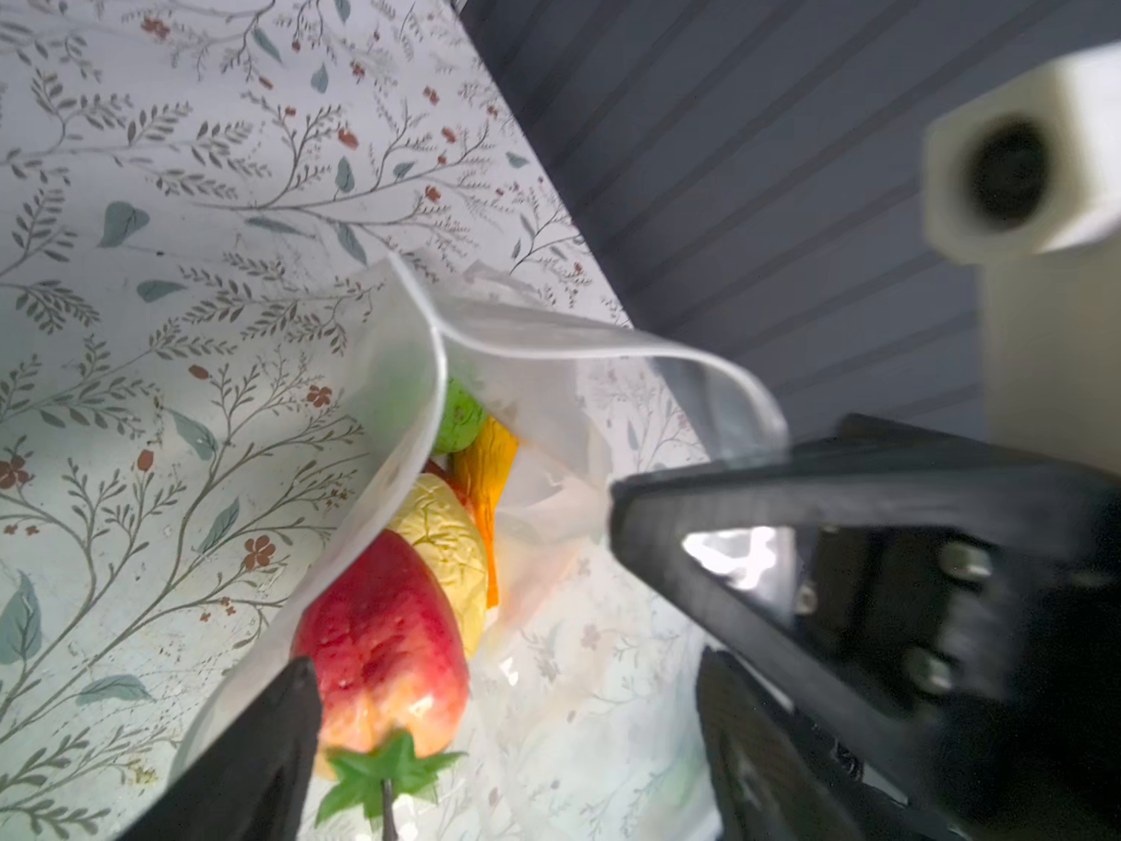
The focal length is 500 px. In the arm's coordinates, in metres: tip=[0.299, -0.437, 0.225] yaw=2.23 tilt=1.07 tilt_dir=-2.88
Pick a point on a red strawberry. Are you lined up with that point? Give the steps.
Red strawberry: at (387, 652)
Going straight down, the gripper lands at: (354, 682)
Error right in the image ≈ 0.008 m
Error up in the image ≈ 0.007 m
Image right, in the arm's axes = (cos(yaw), sin(yaw)) = (cos(2.23), sin(2.23)) = (-0.612, 0.790)
Image up, in the arm's axes = (-sin(yaw), cos(yaw)) = (-0.790, -0.612)
Move = error right · image right + error up · image up = 0.008 · (-0.612, 0.790) + 0.007 · (-0.790, -0.612) = (-0.010, 0.002) m
Goal = tip + move = (0.299, -0.437) + (-0.010, 0.002) = (0.289, -0.435) m
Length of the move = √((-0.010)² + 0.002²) = 0.010 m
Lined up (within 0.02 m)? 0.010 < 0.02, so yes
